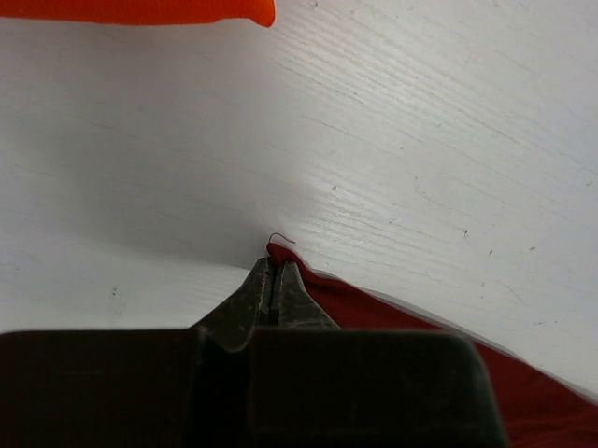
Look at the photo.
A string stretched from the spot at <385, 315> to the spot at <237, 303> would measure 9.9 centimetres.
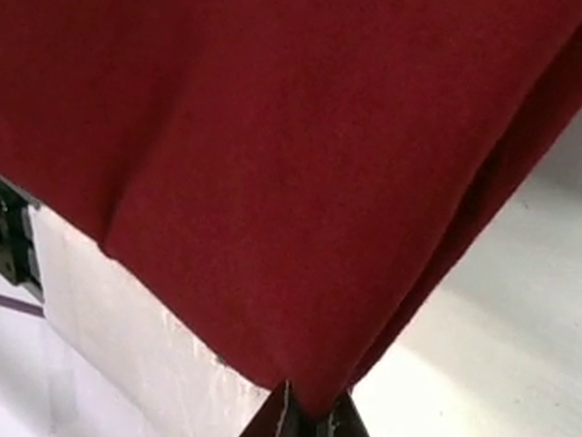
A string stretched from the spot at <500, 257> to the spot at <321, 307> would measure 7.9 centimetres.
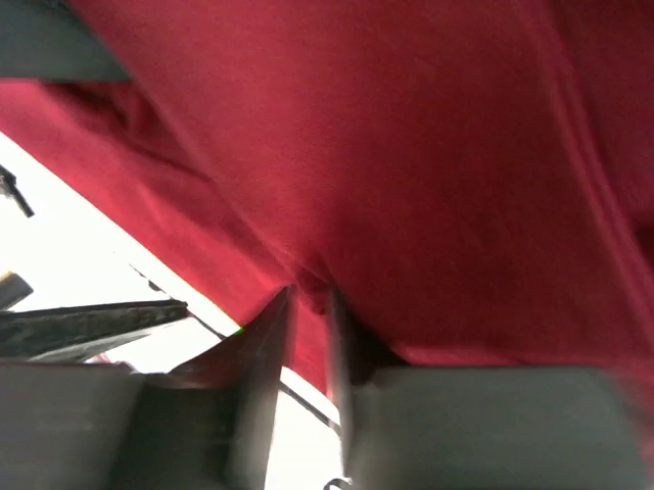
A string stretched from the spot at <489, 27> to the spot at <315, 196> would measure 6.5 centimetres.
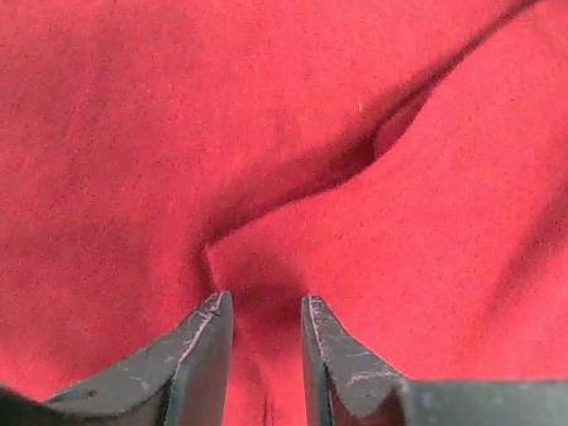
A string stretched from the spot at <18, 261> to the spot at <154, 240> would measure 3.9 centimetres.
